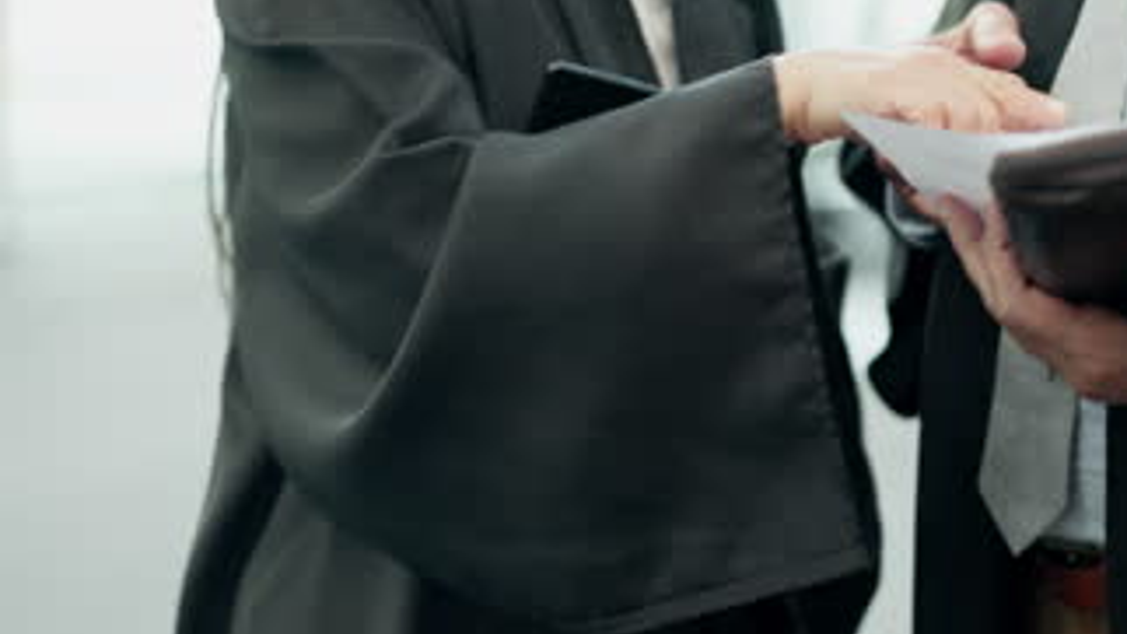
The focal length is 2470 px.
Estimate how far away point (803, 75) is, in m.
1.650
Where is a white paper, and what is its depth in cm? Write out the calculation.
Position in the image: (950, 152)
Opposite edges: (848, 124), (1104, 127)
Size in the image = sqrt((1104 - 848)^2 + (127 - 124)^2) = 256 px
Actual size ≈ 15.5 cm
Distance from the camera = focal length * actual size / size in the image = 2470 * 15.5 / 256 = 149.6 cm
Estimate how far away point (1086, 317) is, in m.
1.540
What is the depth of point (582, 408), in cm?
159.9
